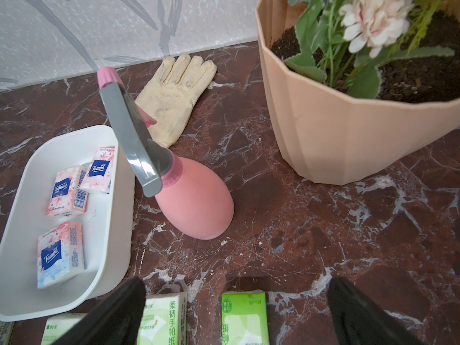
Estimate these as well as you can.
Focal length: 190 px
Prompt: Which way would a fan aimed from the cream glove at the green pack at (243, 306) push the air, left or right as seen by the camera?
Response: right

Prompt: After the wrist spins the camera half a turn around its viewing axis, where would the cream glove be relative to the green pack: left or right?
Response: right

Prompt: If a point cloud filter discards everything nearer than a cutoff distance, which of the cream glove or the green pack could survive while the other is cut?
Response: the cream glove

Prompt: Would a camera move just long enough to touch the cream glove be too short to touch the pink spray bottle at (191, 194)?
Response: no

